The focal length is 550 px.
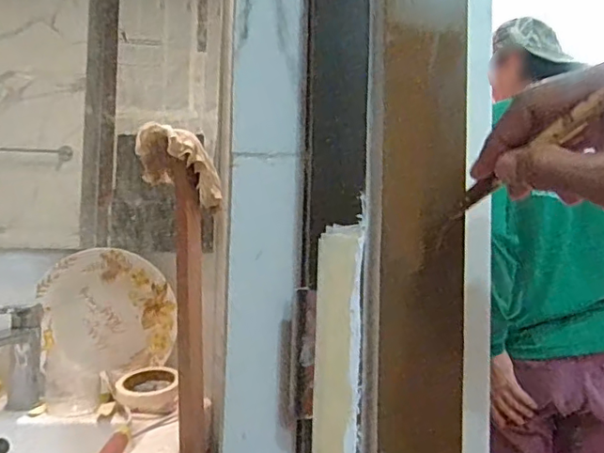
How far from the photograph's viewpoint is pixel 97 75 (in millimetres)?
2331

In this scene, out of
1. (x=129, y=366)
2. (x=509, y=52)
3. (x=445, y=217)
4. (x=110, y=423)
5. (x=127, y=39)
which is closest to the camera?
(x=445, y=217)

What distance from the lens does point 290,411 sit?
371 mm

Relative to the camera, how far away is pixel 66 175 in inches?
88.81

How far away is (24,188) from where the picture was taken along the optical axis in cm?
225.4

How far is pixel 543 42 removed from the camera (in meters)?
1.26

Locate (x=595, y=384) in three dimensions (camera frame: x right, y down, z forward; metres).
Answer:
(0.620, 0.335, 1.128)

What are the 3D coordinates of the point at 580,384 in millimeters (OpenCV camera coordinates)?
(587, 334, 1128)

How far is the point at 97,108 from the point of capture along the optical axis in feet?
7.63

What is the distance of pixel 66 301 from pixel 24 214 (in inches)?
61.11

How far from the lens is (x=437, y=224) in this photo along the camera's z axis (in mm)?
361

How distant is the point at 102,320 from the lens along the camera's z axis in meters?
0.94

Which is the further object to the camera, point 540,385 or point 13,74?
point 13,74

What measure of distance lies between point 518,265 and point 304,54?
841 millimetres

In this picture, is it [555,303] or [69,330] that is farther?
[555,303]

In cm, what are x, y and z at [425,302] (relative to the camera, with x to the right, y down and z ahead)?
(8.2, 5.0, 35.8)

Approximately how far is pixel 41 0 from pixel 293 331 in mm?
2380

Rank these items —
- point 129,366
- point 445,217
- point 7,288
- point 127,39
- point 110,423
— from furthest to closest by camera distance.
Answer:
point 127,39, point 7,288, point 129,366, point 110,423, point 445,217

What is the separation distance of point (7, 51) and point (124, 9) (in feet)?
1.62

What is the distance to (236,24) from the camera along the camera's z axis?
1.285 ft

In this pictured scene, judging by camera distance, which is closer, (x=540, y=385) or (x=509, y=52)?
(x=540, y=385)

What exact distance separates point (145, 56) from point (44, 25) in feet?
1.57

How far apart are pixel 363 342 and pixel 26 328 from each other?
66.8 centimetres
